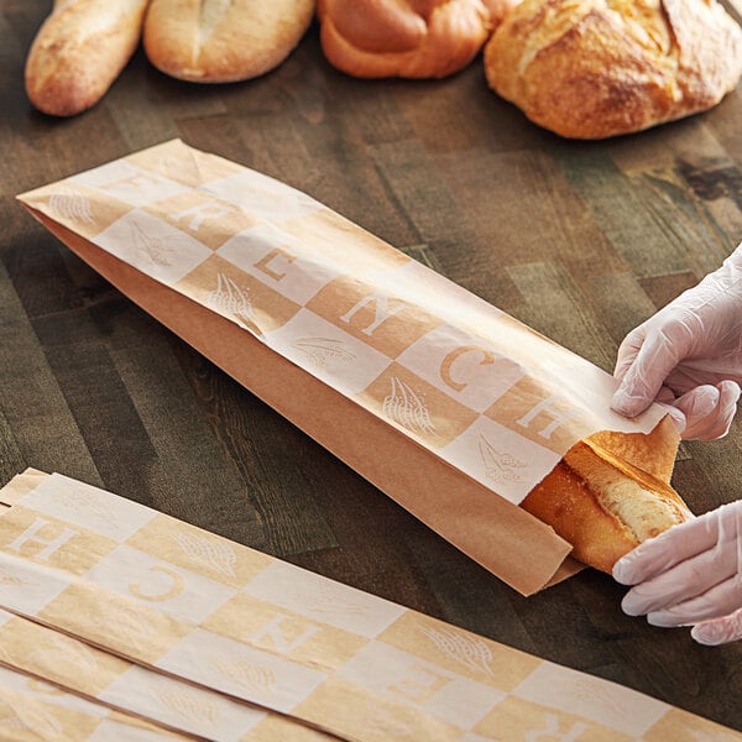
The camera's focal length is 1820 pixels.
1. how wide the crusty bread loaf at (604, 505) is?
0.07 m.
2. Measure longest side of the paper bag at (350, 343).
0.46 m.
3. how wide the paper bag at (350, 343) is?
0.14 m.
